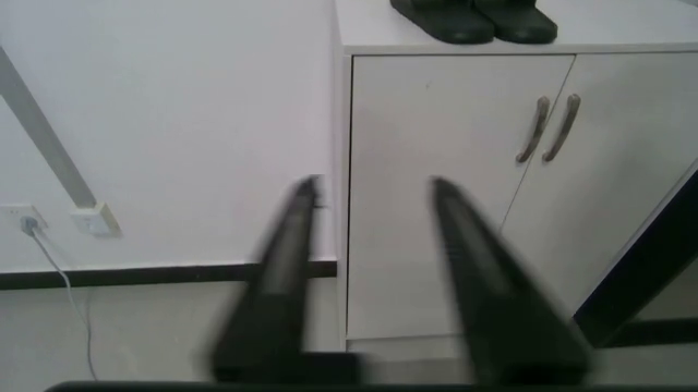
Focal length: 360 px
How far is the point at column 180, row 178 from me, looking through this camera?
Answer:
29.4 in
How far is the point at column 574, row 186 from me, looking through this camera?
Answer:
19.5 in
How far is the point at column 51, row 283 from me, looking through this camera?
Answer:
36.3 in
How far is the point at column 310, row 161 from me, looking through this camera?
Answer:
29.2 in
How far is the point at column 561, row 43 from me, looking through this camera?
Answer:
14.4 in
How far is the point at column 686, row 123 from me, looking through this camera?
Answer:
17.6 in
